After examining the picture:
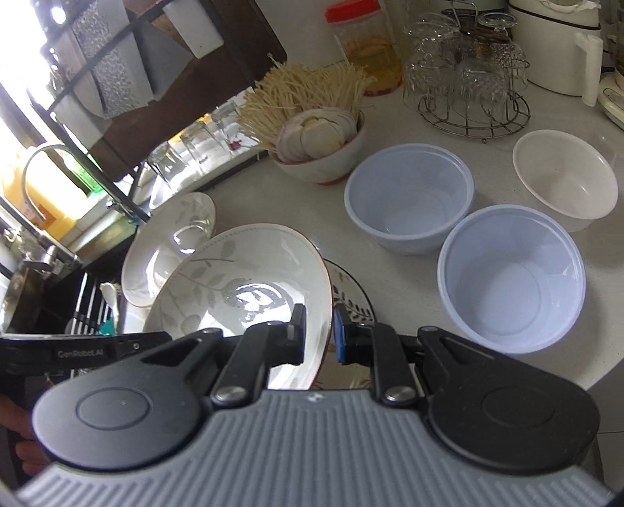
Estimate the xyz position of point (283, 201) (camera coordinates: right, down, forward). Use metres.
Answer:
(-0.041, -0.048, 0.362)

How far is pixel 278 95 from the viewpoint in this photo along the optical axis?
308 mm

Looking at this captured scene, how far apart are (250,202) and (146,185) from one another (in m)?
0.342

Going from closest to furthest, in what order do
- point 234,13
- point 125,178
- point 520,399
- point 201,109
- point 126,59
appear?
point 520,399 < point 126,59 < point 234,13 < point 201,109 < point 125,178

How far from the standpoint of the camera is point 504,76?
0.234 metres

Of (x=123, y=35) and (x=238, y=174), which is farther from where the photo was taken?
(x=238, y=174)

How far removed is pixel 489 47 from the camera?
0.215 m

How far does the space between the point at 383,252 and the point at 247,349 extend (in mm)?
210

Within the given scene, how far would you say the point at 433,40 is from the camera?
0.248 meters

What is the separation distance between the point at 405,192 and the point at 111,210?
700mm

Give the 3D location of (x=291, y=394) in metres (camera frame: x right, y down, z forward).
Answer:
(-0.005, 0.033, 0.055)

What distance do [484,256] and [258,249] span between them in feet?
0.596

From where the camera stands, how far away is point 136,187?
1.447 feet

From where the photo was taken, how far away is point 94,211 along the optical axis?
23.78 inches

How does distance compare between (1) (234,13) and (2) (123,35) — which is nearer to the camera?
(2) (123,35)

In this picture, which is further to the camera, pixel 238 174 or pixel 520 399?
pixel 238 174

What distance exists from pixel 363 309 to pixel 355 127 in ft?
0.584

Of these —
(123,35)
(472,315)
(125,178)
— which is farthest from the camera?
(125,178)

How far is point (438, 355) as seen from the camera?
70 mm

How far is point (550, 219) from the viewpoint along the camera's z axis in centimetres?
17.0

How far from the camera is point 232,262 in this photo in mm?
216

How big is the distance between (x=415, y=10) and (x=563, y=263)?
0.449 metres

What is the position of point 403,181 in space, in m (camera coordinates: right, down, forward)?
(0.091, -0.060, 0.286)
